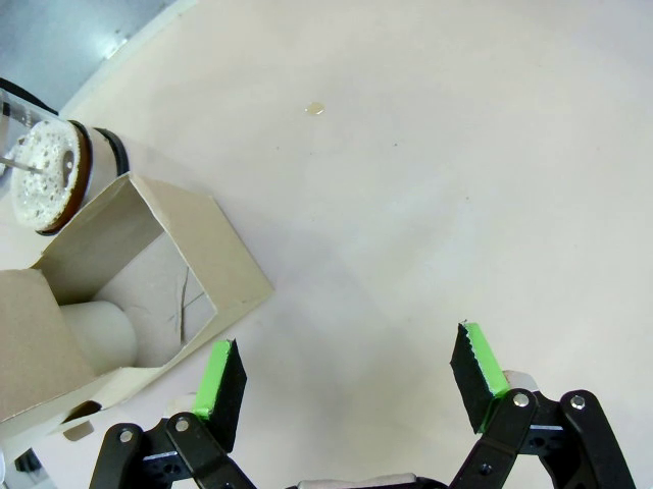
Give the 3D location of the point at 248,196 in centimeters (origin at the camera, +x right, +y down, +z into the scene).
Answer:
(-5.4, -3.7, 25.2)

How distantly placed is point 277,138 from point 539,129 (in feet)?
0.614

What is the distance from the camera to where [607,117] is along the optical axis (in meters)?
0.213

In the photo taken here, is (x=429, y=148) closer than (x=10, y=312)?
No

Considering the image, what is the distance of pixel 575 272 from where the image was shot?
21.4cm

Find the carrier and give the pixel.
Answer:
(154, 218)

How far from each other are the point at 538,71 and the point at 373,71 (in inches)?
4.97

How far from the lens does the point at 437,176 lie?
23.2 centimetres

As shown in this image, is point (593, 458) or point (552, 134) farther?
point (552, 134)

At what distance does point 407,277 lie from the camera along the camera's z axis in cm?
23.3

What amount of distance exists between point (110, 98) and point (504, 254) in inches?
13.66

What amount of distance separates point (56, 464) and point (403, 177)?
1.477 ft

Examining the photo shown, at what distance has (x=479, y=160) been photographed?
228 mm

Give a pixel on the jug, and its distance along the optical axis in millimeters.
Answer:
[46,173], 189 millimeters

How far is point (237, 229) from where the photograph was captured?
9.91 inches

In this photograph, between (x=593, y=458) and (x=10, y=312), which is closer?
(x=593, y=458)

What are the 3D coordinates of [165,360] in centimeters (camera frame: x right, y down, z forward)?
(-12.3, 8.5, 25.7)

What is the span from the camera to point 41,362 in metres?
0.132

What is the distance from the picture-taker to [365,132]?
0.241m
